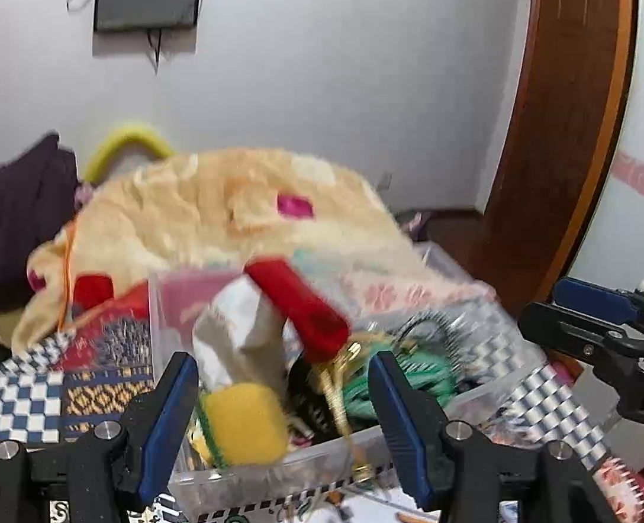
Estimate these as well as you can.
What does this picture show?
A clear plastic bin of assorted colourful items sits on patterned fabric in front of a heaped yellowish blanket, with black and blue gripper jaws in the foreground and a brown door at the right.
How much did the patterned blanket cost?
The photo can't tell us what the blanket cost.
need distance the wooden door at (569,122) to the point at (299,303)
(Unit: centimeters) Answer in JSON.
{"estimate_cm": 216.9}
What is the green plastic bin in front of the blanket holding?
The bin is clear, not green; it holds assorted small items.
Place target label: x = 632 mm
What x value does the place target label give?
632 mm
